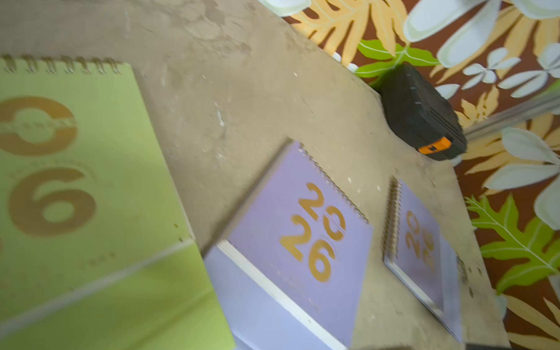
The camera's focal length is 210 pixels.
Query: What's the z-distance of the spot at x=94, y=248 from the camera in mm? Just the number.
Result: 109
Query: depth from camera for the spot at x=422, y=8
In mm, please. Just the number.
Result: 359
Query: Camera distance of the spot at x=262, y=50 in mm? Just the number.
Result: 273
